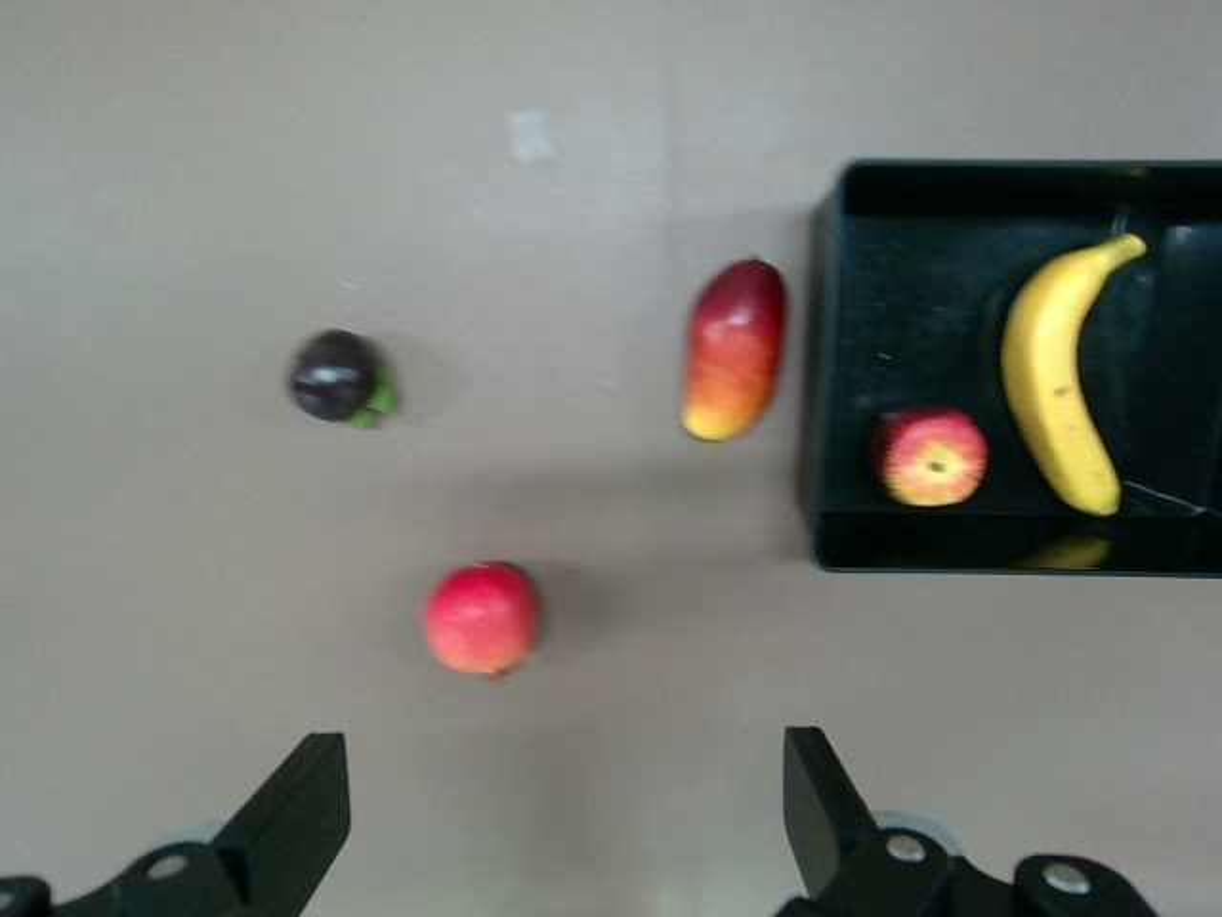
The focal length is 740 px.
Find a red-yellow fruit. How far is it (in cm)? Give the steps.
Pixel: (736, 342)
Edges: (729, 438), (742, 261)
Span in the image = √((742 − 729)² + (438 − 261)²) = 177 px
Physical span ≈ 11.4 cm
Distance from the camera = focal length × physical span / span in the image = 740 × 11.4 / 177 = 47.7 cm
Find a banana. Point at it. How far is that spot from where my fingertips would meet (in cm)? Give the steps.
Where the fingertips would meet: pixel (570, 746), depth ≈ 16.4 cm
Banana: pixel (1051, 310), depth ≈ 47.6 cm
Ahead = object depth − fingertip depth = 47.6 − 16.4 = 31.2 cm
Right of the fingertips ≈ 29.2 cm
Down from the fingertips ≈ -16.4 cm
Total distance = √(ahead² + right² + down²) = √(31.2² + 29.2² + (-16.4)²) = 45.8 cm
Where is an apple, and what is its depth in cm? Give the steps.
Pixel: (927, 449)
Edges: (928, 407), (928, 505)
Span in the image = 505 − 407 = 98 px
Physical span ≈ 6.3 cm
Distance from the camera = focal length × physical span / span in the image = 740 × 6.3 / 98 = 47.6 cm
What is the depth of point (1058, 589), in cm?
55.9
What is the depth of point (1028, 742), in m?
0.59
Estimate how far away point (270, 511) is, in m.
0.56
